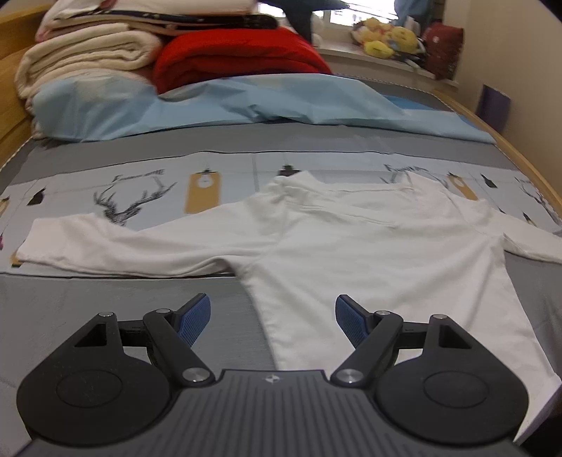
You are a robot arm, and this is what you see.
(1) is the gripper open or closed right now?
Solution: Open
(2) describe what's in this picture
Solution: A white long-sleeved garment lies on a bed with a grey patterned sheet, with blankets and a light blue cloth behind it and black gripper jaws in front.
(3) between the white long-sleeved shirt @ x=368, y=246 and the point at x=454, y=191 which is further from camera
Solution: point at x=454, y=191
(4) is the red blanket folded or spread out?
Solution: The red blanket is folded.
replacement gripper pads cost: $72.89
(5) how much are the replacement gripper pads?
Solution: The replacement gripper pads cost $72.89.
